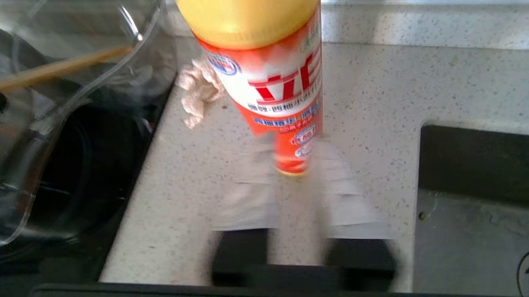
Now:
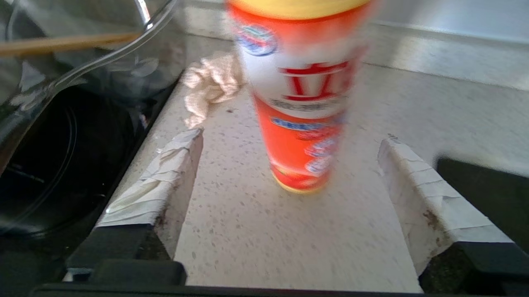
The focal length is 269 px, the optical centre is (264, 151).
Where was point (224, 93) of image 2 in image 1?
[217, 91]
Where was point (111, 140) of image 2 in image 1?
[121, 148]
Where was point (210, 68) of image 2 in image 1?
[201, 69]
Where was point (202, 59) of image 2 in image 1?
[193, 61]
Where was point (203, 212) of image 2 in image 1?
[212, 203]
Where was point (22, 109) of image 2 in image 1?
[40, 133]
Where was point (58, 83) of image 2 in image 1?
[65, 107]
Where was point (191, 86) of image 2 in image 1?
[186, 88]
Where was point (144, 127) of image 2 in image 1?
[150, 131]
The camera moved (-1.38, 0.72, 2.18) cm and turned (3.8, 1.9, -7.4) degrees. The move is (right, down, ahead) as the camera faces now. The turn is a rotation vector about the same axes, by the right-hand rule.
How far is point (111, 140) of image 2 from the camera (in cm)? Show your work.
Same point in image 1: (121, 148)
Lens distortion: small
With the camera's turn undone = (121, 148) rotated by (-3.8, -1.9, 7.4) degrees = (110, 147)
Disparity in y = 147 - 140 = 7 px, too small to triangulate
Estimated depth ~ 29.2 cm
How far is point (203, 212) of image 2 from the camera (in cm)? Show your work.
Same point in image 1: (212, 203)
Lens distortion: small
With the camera's turn undone = (212, 203) rotated by (-3.8, -1.9, 7.4) degrees = (194, 214)
Disparity in x = 194 - 203 = -9 px, too small to triangulate
Estimated depth ~ 25.1 cm
